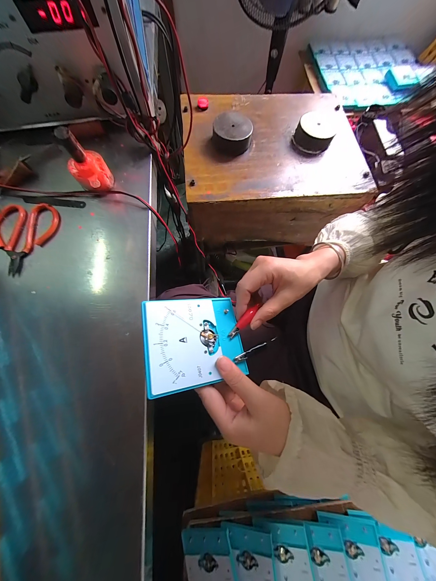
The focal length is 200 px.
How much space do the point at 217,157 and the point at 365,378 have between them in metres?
0.55

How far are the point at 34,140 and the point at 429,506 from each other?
0.70m

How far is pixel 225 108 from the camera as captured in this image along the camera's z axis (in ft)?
1.76

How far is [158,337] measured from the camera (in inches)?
8.08

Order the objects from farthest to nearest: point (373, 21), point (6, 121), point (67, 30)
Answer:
point (373, 21)
point (6, 121)
point (67, 30)

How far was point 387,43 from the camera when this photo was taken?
994 millimetres

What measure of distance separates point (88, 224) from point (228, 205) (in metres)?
0.29

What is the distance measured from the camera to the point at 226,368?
0.701ft

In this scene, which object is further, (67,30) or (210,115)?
(210,115)

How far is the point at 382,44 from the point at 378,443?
68.60 inches

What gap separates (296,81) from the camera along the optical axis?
3.540ft

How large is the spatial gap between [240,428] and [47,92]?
0.51 metres

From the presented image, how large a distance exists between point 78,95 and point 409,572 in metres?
0.95

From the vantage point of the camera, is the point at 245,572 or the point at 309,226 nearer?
the point at 245,572

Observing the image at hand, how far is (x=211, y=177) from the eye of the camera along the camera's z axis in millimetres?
456

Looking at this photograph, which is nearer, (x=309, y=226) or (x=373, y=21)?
(x=309, y=226)

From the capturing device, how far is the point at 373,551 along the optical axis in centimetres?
35.7

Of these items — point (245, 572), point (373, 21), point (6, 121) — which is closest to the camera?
point (6, 121)

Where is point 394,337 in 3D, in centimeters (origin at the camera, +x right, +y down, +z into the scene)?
(18.6, 4.9, 20.7)

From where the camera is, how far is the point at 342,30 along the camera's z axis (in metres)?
0.92

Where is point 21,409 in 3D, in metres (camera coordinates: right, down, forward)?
(-0.260, 0.158, 0.260)

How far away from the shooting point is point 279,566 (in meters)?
0.36

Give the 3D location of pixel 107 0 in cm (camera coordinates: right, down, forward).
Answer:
(-11.5, -30.3, 20.4)
